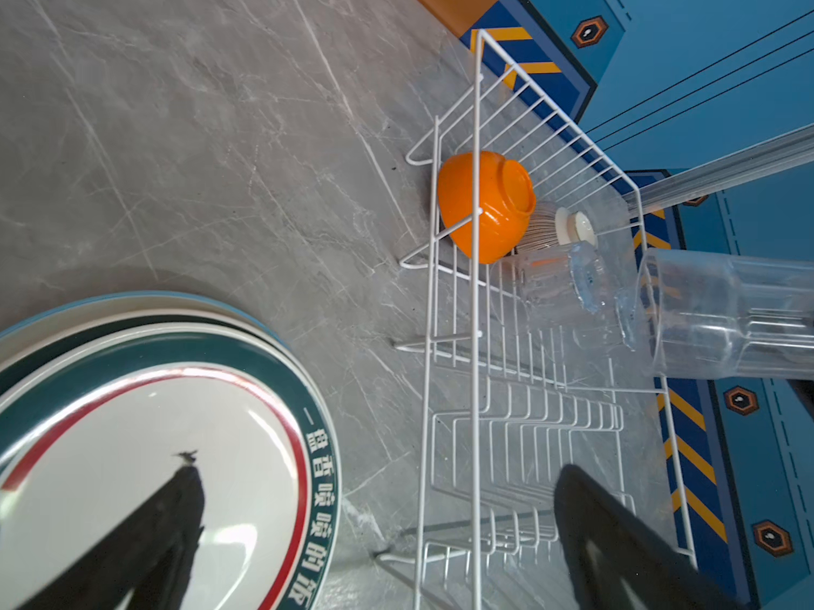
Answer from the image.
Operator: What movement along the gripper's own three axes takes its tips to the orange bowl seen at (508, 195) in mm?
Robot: 123 mm to the right, 1 mm up, 277 mm forward
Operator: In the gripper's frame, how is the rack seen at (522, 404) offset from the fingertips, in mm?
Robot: 169 mm to the right, 225 mm down, 257 mm forward
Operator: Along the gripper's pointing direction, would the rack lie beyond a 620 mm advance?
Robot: nope
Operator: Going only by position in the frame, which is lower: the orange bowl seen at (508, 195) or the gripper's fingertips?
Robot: the gripper's fingertips
